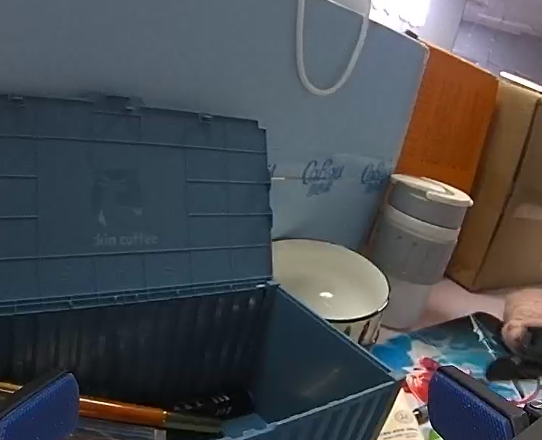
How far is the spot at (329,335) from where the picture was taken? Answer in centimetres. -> 29.7 centimetres
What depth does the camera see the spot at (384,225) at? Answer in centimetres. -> 51.7 centimetres
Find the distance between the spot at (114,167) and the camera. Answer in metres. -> 0.265 metres
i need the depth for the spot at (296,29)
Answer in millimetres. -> 357 millimetres
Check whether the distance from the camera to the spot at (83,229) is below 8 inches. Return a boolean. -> False
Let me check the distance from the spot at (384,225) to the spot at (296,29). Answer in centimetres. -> 22.8 centimetres
